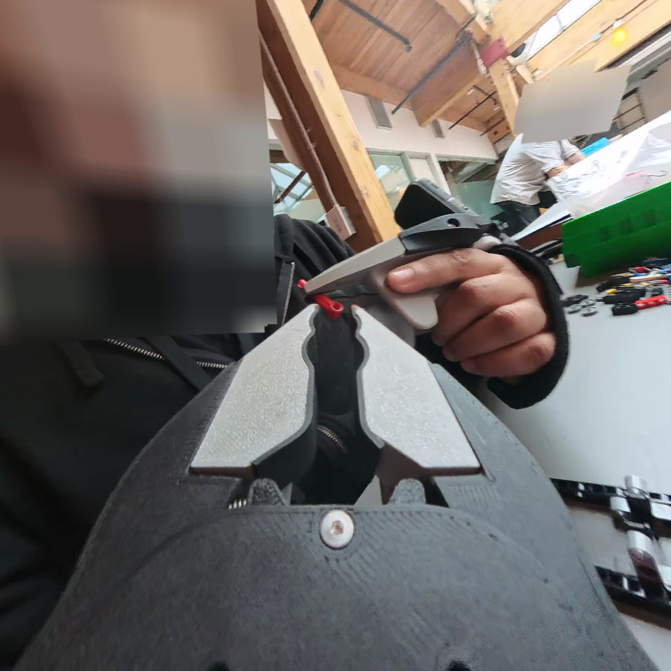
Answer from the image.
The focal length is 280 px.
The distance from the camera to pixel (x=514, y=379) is 7 in.
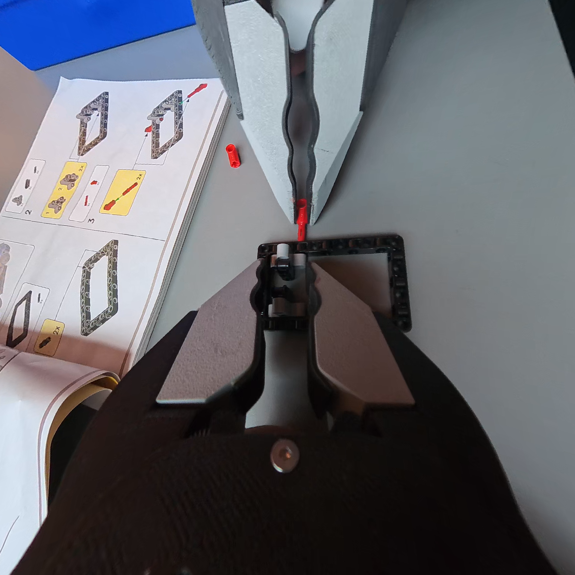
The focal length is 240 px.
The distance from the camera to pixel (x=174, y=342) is 3 in.
